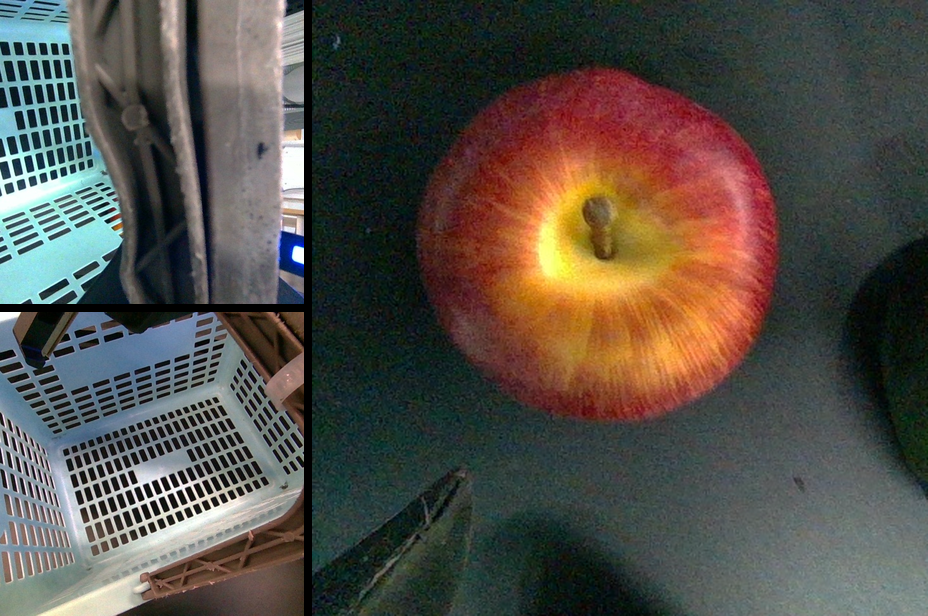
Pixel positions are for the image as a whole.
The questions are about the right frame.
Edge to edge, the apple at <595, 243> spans 0.08 m.
